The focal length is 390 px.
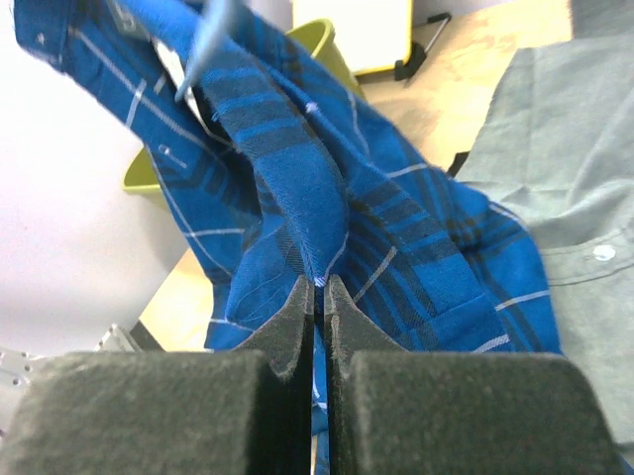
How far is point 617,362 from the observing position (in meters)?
0.236

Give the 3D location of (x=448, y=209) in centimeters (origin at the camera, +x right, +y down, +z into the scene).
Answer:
(8.4, -2.3, 26.2)

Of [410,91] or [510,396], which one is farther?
[410,91]

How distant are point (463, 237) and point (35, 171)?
0.649m

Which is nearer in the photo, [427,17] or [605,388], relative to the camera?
[605,388]

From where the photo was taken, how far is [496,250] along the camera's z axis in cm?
27.8

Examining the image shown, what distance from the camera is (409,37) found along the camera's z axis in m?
0.580

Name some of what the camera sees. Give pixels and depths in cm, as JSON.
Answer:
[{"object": "shirt", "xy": [396, 228], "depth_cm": 19.2}]

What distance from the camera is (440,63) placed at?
23.30 inches

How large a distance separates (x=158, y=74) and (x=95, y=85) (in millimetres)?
38

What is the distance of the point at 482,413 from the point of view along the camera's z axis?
3.1 cm

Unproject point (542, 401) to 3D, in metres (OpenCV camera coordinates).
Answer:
(0.018, 0.013, 0.032)

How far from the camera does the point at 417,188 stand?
0.254 metres

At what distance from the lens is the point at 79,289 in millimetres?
673

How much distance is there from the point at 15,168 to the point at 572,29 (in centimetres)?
72.4

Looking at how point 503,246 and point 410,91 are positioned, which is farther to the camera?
point 410,91

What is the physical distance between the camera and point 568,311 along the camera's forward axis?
267mm

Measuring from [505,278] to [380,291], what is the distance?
0.421 feet
